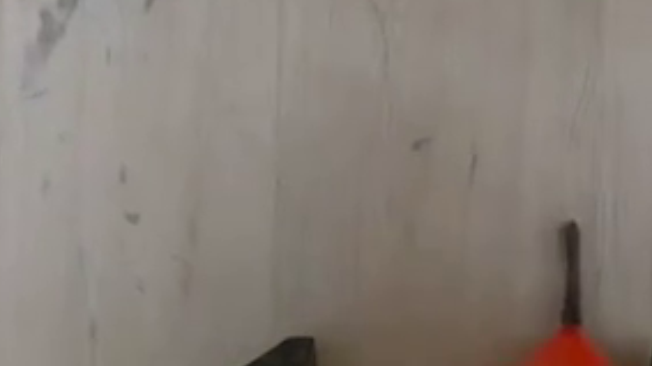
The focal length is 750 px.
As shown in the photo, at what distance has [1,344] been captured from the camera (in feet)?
0.35

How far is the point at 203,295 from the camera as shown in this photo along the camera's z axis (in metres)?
0.10

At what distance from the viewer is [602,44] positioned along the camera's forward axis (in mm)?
99

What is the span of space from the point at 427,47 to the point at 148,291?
5.0cm

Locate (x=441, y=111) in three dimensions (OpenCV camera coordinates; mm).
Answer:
(16, -10, 101)

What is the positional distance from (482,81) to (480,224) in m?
0.02

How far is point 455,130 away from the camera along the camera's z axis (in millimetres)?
101

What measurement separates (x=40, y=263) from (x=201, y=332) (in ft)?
0.08

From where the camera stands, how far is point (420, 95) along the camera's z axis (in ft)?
0.33

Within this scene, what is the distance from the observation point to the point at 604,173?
3.92 inches

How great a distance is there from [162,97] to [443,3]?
0.04 meters

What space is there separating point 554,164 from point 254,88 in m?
0.04

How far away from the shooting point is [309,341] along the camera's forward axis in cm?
10.2

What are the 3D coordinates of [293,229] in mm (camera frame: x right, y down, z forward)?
(-4, 6, 103)

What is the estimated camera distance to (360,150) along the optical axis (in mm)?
102

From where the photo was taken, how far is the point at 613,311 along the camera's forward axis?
0.10 m

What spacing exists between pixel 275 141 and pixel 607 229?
0.155ft

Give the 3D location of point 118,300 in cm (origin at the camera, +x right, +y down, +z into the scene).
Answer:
(-2.8, 1.6, 10.5)
